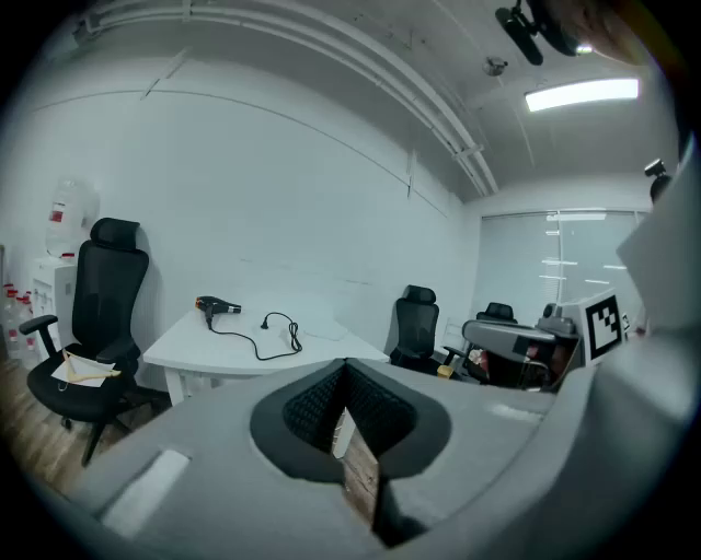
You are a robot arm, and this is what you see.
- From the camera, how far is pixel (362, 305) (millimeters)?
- ~1362 millimeters
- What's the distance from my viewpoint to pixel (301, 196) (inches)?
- ~40.4 inches
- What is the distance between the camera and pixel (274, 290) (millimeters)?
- ~991 millimeters
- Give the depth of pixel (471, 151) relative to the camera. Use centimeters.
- ~136.6 centimeters
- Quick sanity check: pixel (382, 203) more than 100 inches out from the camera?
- no
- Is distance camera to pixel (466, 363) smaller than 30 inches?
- no
